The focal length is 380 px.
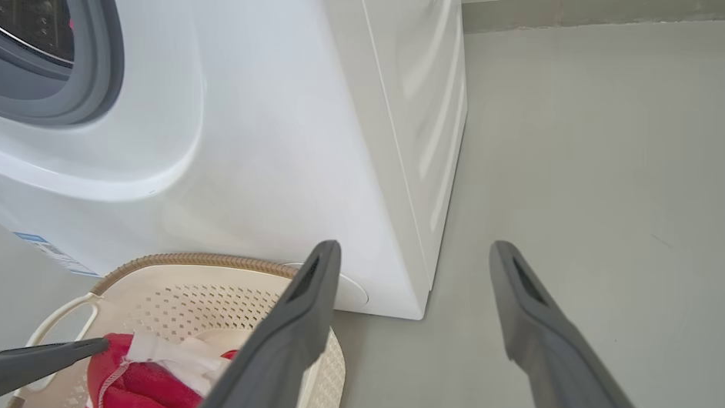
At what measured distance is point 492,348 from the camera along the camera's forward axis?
0.423 metres

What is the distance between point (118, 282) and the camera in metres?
0.457

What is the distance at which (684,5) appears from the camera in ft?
2.482

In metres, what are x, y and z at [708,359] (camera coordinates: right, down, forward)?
(0.366, 0.165, 0.349)

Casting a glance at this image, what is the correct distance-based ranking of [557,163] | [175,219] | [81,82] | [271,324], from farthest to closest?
[557,163], [175,219], [81,82], [271,324]

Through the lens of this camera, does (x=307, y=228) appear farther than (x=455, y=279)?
No

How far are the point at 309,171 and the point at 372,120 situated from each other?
0.206 ft

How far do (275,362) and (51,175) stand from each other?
48.6cm

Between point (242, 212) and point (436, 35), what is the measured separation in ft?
0.933

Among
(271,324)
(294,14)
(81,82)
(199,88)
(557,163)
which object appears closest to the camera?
(271,324)

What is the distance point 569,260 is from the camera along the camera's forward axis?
0.471m

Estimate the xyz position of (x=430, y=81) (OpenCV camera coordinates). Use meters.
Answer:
(0.075, -0.135, 0.415)

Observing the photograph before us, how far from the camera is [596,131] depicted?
0.622 m

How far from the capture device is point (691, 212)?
46.9 centimetres

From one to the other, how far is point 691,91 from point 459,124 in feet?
1.429

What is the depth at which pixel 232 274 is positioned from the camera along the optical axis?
1.422 ft

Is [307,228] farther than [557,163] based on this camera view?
No

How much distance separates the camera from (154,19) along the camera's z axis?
25.0 centimetres

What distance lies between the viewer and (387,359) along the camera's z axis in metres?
0.450

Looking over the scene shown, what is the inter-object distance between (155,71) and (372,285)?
0.871ft

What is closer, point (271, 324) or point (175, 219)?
point (271, 324)

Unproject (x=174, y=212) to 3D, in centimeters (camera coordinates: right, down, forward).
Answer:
(-18.5, 0.9, 39.4)

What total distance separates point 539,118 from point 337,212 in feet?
1.751
